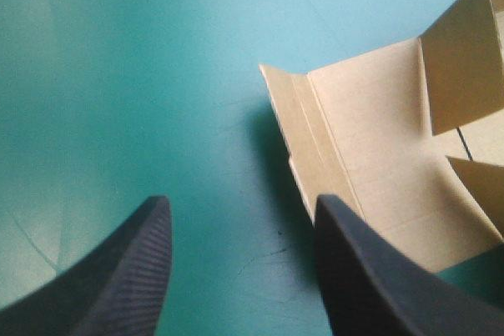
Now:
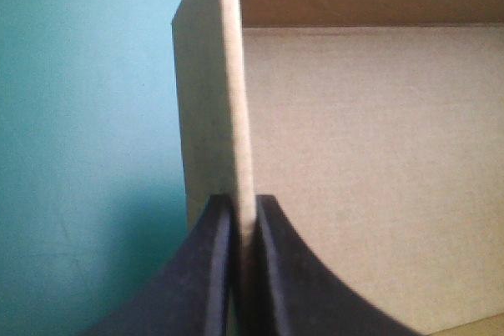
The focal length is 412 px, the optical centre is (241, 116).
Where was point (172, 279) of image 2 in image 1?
on the gripper
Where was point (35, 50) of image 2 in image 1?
out of view
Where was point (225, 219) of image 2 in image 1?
on the gripper
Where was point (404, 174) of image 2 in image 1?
out of view
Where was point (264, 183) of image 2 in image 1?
out of view
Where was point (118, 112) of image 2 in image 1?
out of view
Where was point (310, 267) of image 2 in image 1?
on the gripper
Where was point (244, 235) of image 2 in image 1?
moved
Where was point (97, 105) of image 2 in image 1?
out of view
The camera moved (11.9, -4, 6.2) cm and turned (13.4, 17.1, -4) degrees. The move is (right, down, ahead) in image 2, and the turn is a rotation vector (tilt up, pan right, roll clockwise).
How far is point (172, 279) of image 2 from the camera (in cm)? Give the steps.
Match in image 1: it moves with the camera, so can't triangulate
Depth ≈ 7.5 cm
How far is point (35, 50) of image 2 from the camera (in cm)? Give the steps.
Match in image 1: out of view, so can't triangulate
Depth ≈ 32.9 cm
